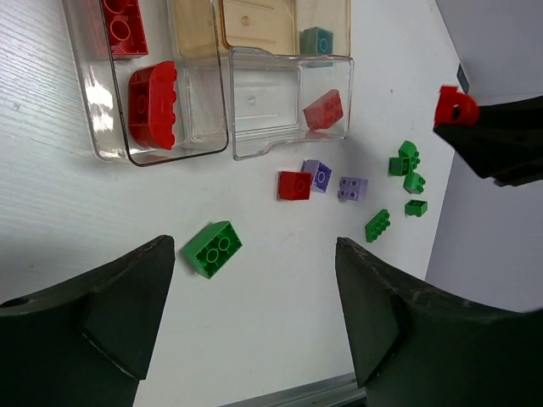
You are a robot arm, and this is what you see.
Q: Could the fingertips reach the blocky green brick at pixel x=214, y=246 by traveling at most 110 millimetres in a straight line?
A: No
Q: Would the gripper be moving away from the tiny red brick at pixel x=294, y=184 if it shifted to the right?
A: No
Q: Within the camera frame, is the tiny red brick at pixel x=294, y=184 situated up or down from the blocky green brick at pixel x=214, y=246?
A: up
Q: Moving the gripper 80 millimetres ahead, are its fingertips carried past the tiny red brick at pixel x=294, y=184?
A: No
